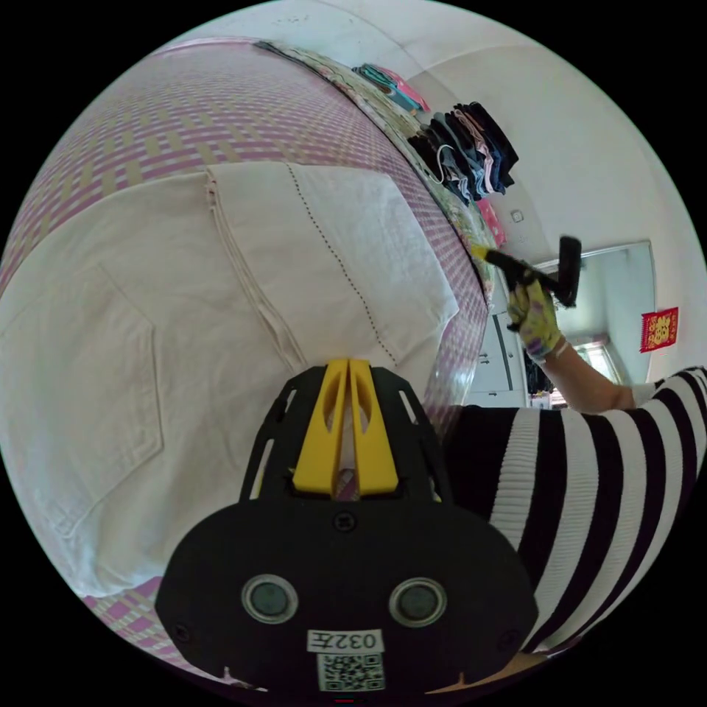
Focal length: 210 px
(1) Please determine how far apart pixel x=442, y=428 and pixel x=383, y=484 are. Give it in cm. A rough figure will do.
Solution: approx. 24cm
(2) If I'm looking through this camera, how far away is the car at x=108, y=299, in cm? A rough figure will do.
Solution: I can't tell, because I don't see any car.
(3) Tell me the distance from the camera to the white pants at x=184, y=317. Give it in cm. A rough figure will do.
Solution: approx. 9cm
